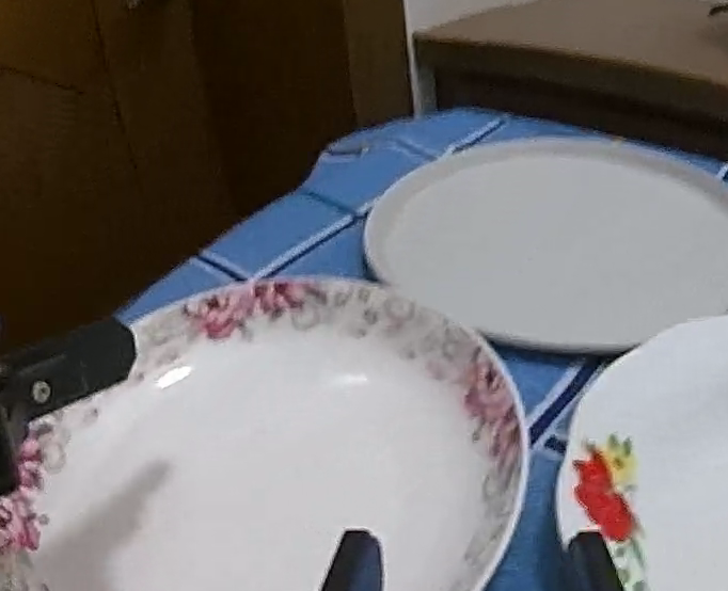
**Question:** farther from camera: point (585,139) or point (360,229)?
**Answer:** Point (585,139).

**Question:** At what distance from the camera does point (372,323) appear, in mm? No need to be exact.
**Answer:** 247 millimetres.

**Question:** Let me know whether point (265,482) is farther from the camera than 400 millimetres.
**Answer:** No.

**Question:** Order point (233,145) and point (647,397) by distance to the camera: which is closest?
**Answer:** Point (647,397).

